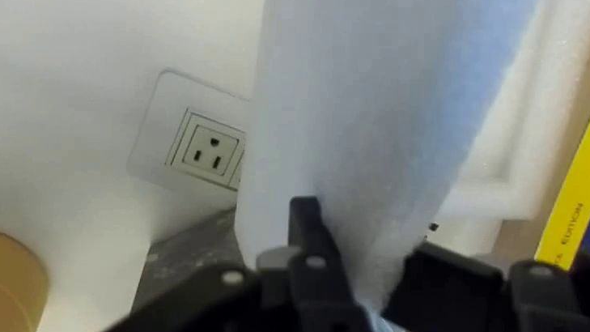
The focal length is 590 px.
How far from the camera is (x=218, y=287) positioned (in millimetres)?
115

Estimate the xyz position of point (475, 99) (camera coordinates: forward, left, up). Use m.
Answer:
(0.123, -0.035, 0.013)

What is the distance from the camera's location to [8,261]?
0.37 meters

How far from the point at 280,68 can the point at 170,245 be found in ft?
0.76

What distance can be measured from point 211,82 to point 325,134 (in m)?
0.21

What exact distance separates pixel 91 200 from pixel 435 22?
306mm

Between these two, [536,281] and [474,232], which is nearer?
[536,281]

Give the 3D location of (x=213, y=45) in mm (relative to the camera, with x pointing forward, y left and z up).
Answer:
(336, 47, 69)

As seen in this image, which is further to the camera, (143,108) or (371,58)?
(143,108)

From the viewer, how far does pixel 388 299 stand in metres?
0.13

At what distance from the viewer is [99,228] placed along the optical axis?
385mm

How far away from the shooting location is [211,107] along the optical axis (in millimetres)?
351

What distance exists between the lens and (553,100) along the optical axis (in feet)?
1.07

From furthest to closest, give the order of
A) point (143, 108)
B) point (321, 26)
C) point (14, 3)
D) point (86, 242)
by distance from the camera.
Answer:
point (86, 242), point (143, 108), point (14, 3), point (321, 26)

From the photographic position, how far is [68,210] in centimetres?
37.7

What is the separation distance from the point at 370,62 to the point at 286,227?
2.51 inches

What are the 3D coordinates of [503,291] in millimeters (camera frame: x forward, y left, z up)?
(125, -41, -25)

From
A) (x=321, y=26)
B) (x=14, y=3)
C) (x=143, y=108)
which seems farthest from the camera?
(x=143, y=108)

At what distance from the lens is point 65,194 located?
1.217 ft

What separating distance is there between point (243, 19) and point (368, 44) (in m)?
0.21

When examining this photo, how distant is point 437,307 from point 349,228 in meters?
0.05

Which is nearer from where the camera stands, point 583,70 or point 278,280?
point 278,280

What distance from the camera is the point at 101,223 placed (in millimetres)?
384
